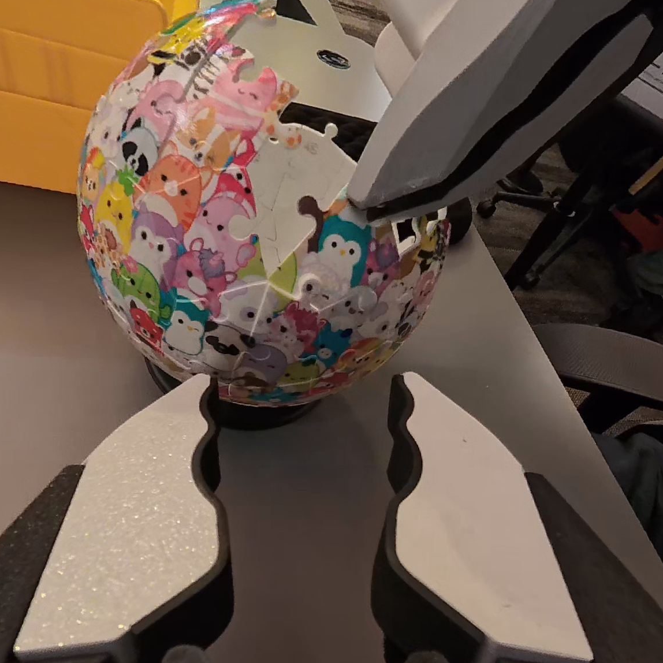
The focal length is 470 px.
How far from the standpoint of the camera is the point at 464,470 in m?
0.090

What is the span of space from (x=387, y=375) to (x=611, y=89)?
0.466 ft

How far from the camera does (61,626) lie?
5.5cm

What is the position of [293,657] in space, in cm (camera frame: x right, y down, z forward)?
(-1.3, 11.3, 14.3)

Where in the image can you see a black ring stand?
(267,415)

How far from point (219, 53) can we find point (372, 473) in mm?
160

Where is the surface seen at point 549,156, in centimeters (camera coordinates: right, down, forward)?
(108.6, -83.3, 257.2)

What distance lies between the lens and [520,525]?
77 mm

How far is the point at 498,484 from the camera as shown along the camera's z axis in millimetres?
86

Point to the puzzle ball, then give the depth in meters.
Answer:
[213,238], 0.121 meters

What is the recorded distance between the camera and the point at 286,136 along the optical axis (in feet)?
0.397

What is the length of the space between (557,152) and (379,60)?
284.2cm

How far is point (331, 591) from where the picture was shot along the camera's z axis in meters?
0.163

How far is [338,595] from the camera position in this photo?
0.162m

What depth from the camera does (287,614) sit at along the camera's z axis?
0.152 metres
